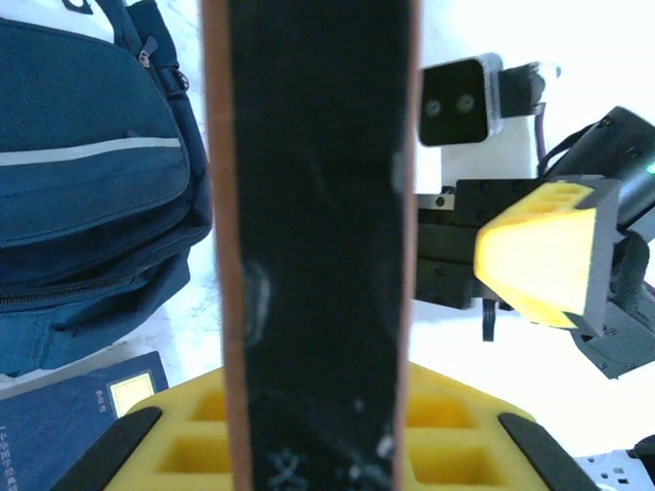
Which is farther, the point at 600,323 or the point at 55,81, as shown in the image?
the point at 55,81

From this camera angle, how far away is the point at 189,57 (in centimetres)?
62.0

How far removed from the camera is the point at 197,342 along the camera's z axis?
0.415 metres

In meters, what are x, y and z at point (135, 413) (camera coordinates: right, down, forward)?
(-0.030, 0.027, 0.063)

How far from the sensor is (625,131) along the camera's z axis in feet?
0.715

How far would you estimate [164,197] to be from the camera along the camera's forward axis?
0.344 meters

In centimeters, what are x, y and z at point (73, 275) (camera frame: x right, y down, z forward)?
(-17.3, 2.2, 27.1)

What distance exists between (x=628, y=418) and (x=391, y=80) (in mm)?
720

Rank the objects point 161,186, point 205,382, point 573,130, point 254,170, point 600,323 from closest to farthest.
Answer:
1. point 254,170
2. point 205,382
3. point 600,323
4. point 161,186
5. point 573,130

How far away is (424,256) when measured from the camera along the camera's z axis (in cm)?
22.5

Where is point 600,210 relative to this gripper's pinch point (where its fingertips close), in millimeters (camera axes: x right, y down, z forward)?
(87, -40, 32)

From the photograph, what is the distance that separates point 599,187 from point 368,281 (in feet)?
0.462

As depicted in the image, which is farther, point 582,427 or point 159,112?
point 582,427

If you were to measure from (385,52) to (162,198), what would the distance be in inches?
13.20

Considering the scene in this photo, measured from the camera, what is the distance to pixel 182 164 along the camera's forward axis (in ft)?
1.239

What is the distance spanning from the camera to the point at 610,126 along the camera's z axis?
8.86 inches

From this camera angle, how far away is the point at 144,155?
0.340 metres

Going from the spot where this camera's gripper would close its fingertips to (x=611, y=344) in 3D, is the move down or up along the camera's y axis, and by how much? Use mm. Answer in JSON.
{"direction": "down", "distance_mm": 35}

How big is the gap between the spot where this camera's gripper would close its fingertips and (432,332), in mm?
684

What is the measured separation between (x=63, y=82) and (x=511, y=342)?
2.268 ft

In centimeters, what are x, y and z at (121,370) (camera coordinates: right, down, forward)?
(-16.0, 9.9, 30.9)

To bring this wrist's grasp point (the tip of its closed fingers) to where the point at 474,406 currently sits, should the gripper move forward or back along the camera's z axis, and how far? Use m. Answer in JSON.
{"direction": "back", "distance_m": 0.030}

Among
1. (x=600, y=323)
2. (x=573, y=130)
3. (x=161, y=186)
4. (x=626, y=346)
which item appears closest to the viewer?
(x=600, y=323)

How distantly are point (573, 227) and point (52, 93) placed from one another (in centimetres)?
33.7

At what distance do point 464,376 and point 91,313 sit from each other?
637 mm

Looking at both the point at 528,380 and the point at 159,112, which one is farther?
the point at 528,380

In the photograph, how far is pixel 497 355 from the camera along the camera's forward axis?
68.4 centimetres
